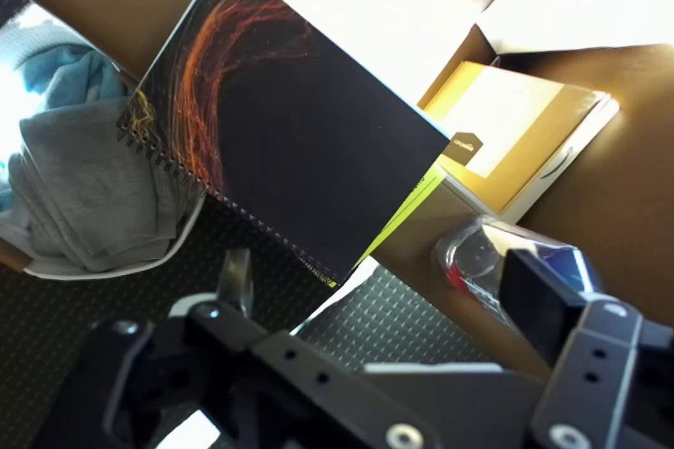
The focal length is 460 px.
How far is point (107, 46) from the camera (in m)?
0.378
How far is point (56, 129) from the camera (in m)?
0.721
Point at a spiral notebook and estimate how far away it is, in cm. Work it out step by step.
Position in the image: (260, 112)
Opposite edges: (166, 43), (395, 212)
Size in pixels = √((395 - 166)² + (212 - 43)²) = 285 px
Actual size ≈ 21.9 cm
Distance from the camera = focal length · actual size / size in pixels = 460 · 21.9 / 285 = 35.3 cm
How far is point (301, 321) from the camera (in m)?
1.129
